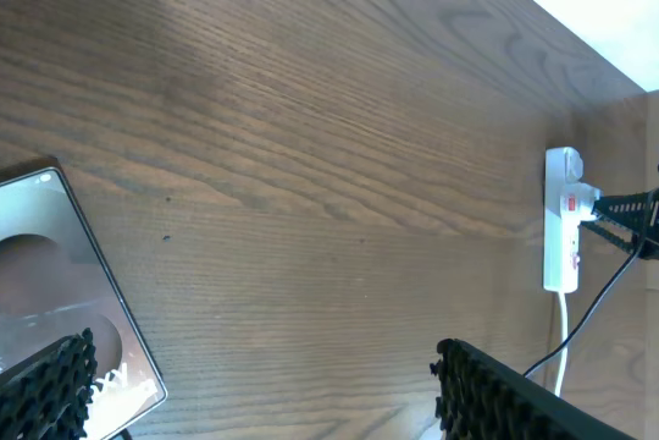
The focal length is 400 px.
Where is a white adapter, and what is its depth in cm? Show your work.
Location: (571, 196)
Edges: (570, 291), (573, 148)
Size in the image = √((573 − 570)² + (291 − 148)²) = 143 px
True size ≈ 20.6 cm
Depth = focal length × true size ÷ size in the image = 400 × 20.6 ÷ 143 = 57.6 cm
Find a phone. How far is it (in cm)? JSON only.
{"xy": [1, 242], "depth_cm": 21.2}
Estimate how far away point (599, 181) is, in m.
0.70
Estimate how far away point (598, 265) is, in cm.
68.7
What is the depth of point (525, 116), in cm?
55.6
